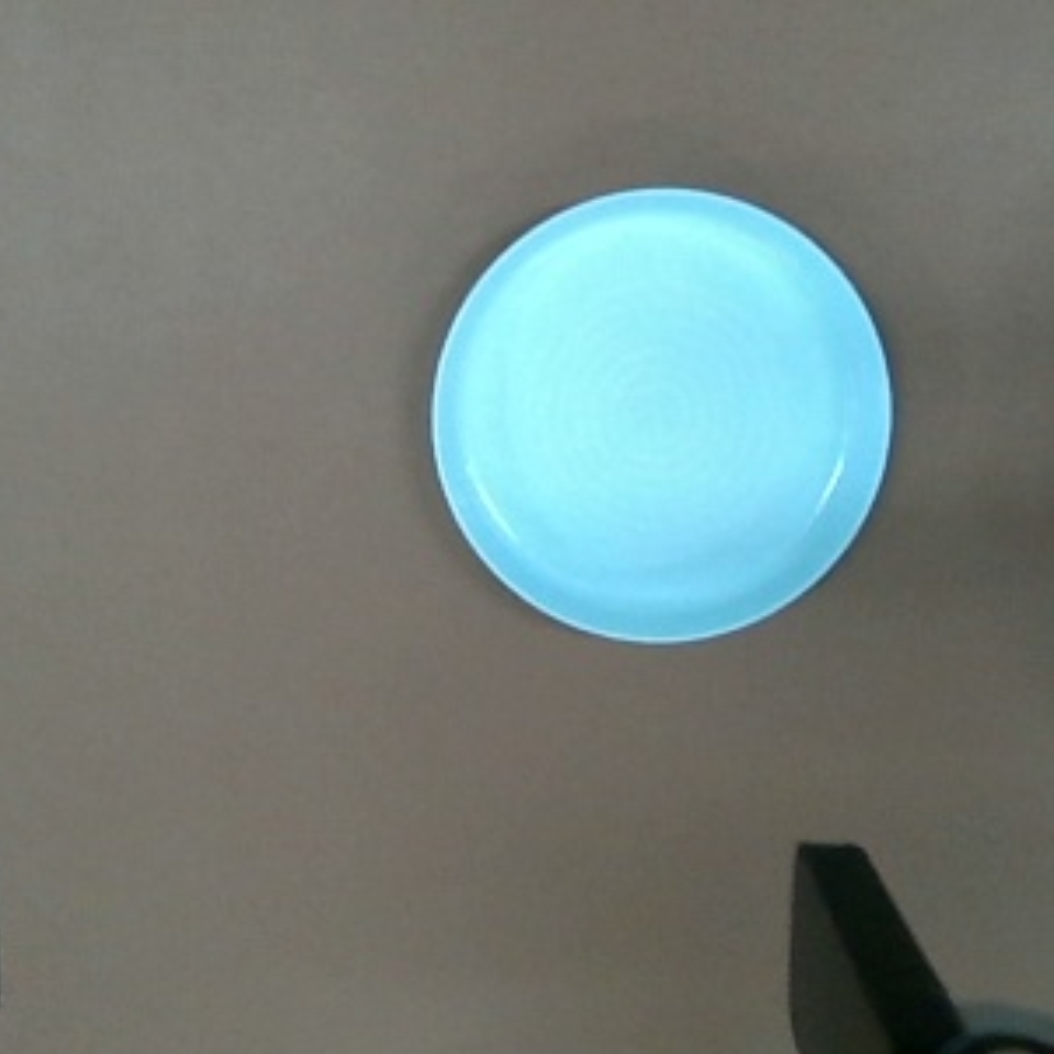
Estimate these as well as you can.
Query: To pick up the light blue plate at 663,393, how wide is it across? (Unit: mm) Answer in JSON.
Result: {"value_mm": 186}
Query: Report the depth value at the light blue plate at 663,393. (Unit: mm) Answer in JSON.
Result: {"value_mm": 563}
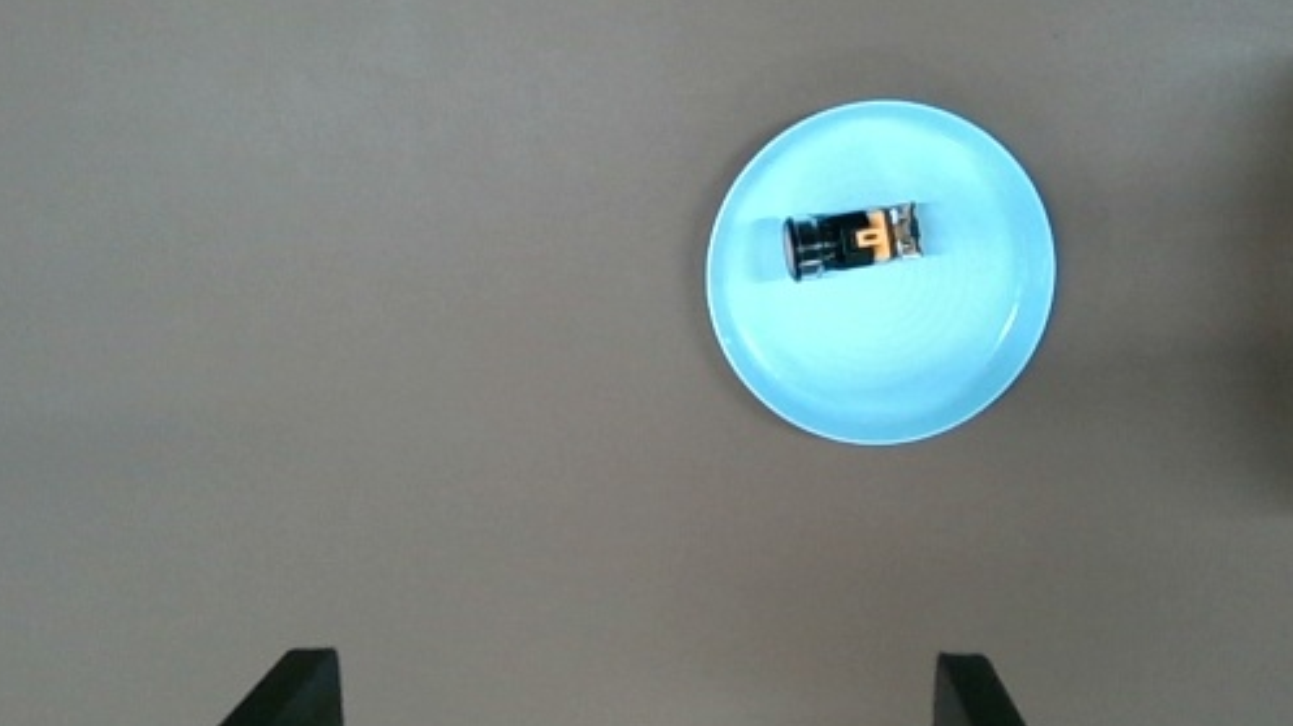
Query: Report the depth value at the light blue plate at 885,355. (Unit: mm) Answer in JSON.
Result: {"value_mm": 563}
